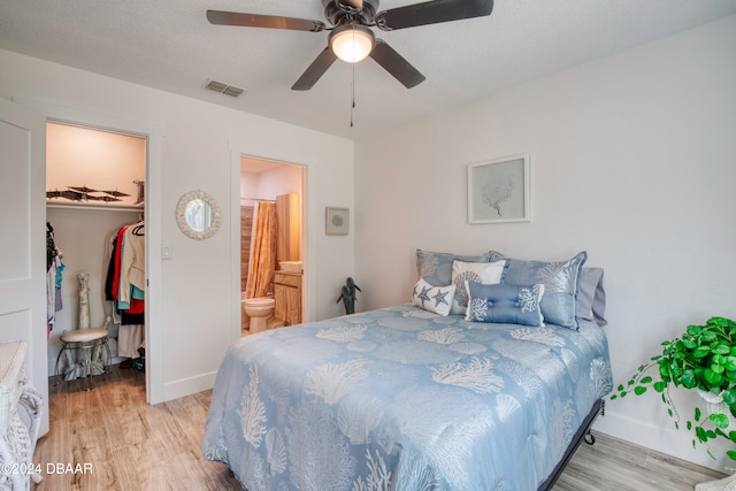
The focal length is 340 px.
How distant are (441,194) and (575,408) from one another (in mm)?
2024

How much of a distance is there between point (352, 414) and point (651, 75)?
2.59 m

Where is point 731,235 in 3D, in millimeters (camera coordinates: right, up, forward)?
(1966, 56, 1852)

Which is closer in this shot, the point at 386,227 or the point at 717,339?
the point at 717,339

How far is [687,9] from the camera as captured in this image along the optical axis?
1.81 meters

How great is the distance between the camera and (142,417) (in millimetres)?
2471

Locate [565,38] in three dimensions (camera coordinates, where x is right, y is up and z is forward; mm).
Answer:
(1174, 1233, 2041)

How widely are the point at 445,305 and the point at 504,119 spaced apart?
5.17 feet

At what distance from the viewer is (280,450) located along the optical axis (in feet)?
4.73

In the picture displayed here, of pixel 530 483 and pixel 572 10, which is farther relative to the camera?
pixel 572 10

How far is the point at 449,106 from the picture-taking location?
3035 mm

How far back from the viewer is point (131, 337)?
11.0 feet

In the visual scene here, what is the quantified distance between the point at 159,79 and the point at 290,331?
83.1 inches

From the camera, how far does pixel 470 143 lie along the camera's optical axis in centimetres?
297

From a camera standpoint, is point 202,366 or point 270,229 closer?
point 202,366

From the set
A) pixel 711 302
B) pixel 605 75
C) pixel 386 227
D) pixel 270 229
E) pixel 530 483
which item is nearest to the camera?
pixel 530 483

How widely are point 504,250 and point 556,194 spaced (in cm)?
56

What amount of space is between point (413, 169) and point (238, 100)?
1.71m

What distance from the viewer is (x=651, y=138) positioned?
2.10 m

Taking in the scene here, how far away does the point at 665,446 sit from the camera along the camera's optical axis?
6.73 ft

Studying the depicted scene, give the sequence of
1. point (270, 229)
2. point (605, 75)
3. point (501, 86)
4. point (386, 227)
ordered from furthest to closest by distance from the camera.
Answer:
point (270, 229)
point (386, 227)
point (501, 86)
point (605, 75)

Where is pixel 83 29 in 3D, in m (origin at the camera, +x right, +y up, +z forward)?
(-1.61, 1.22, 1.93)

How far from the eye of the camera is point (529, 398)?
1.30 meters
